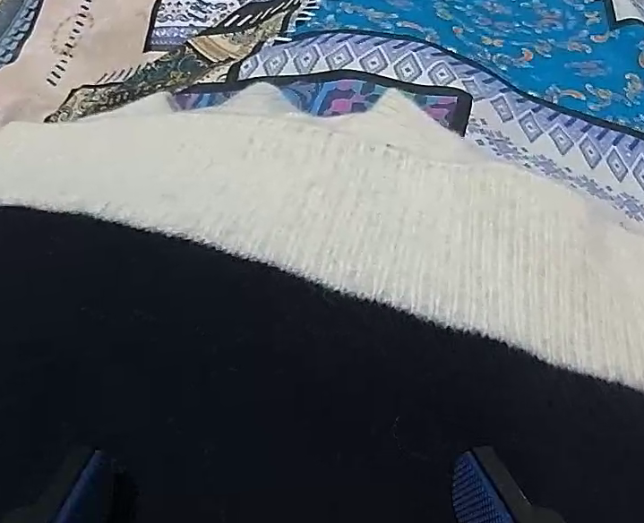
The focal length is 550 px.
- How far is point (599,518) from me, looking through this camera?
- 0.100 m
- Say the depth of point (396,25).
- 0.295 m
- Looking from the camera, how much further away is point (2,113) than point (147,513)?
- 0.323 m
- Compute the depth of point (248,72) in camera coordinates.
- 0.279 m
